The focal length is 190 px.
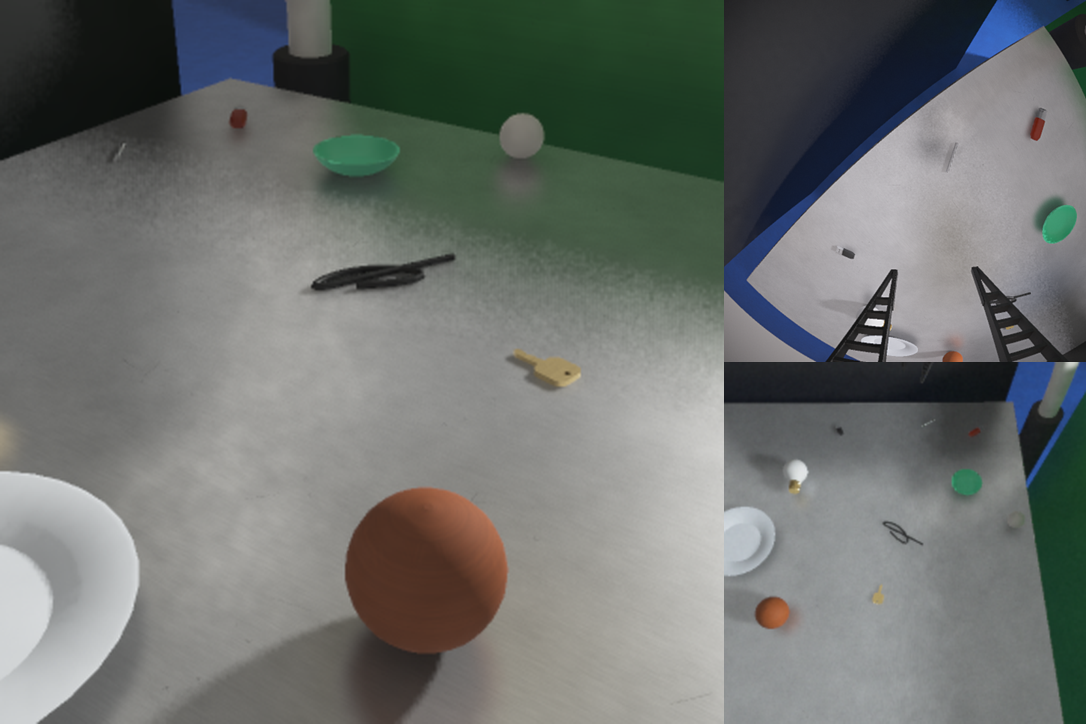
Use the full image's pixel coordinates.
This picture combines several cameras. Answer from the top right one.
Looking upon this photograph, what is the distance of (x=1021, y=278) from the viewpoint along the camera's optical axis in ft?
1.023

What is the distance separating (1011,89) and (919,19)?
0.150m

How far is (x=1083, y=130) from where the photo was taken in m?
0.207

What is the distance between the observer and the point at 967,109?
22.9 cm

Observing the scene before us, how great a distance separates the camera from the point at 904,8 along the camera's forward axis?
0.453 feet

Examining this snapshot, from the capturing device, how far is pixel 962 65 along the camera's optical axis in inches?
29.79

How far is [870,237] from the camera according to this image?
311 mm

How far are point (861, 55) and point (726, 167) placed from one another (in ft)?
0.639

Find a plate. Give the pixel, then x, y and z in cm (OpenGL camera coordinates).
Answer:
[893,345], at (-4.3, -51.4, -45.1)

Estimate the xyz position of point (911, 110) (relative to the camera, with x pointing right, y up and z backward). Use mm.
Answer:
(28, 327, -859)

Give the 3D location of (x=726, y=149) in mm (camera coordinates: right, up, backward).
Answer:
(-169, 30, -126)

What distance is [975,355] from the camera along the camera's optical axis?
1.507ft

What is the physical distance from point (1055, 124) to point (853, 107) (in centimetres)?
35.1

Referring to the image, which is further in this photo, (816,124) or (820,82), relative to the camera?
(816,124)

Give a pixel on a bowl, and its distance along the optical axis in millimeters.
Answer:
[1058,224], 260 millimeters

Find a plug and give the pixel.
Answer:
(1038, 124)

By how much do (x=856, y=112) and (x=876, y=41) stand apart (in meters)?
0.228

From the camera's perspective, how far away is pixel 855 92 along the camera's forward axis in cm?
28.3

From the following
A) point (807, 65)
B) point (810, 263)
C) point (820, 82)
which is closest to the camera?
point (807, 65)

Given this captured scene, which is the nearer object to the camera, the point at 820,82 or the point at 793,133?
the point at 820,82
